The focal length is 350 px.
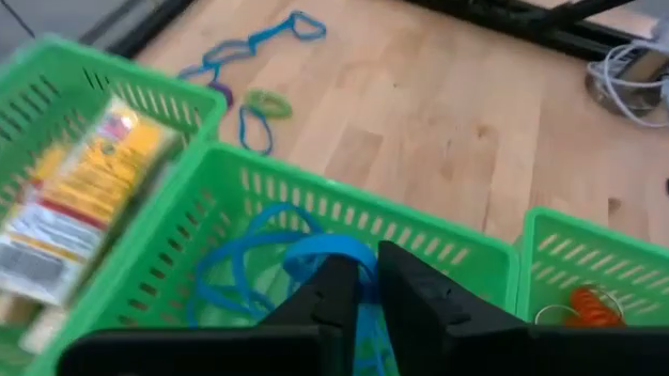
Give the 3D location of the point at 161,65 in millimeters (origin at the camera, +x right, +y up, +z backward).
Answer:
(-227, 161, -456)

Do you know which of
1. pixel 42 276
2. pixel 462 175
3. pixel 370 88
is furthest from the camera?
pixel 370 88

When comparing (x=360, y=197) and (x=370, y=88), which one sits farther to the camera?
(x=370, y=88)

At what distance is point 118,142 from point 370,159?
0.945 ft

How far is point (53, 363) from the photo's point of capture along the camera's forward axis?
0.374 feet

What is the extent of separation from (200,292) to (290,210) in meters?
0.06

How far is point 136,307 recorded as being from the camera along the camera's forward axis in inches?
5.56

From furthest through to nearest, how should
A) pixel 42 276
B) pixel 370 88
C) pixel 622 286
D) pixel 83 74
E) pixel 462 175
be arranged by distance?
1. pixel 370 88
2. pixel 462 175
3. pixel 83 74
4. pixel 622 286
5. pixel 42 276

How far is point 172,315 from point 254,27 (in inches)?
17.85

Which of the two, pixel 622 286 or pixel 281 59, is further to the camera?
pixel 281 59

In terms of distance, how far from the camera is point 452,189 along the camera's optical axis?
1.308 ft

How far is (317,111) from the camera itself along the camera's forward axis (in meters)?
0.44

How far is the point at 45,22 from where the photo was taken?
1.68 meters

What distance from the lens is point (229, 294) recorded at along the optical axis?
0.579 feet

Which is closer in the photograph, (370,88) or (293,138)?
(293,138)

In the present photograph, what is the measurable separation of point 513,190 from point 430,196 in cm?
10.3

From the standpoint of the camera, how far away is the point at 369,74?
479mm

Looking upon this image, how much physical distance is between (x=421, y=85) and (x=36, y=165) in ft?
1.39

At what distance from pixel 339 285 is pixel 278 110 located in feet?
1.27

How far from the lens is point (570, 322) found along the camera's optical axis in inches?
7.23

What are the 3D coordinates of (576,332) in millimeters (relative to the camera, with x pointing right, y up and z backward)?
(24, -14, -34)

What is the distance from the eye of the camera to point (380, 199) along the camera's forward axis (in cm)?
15.7

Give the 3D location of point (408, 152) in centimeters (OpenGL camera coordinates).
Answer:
(9.0, 4.3, -42.0)
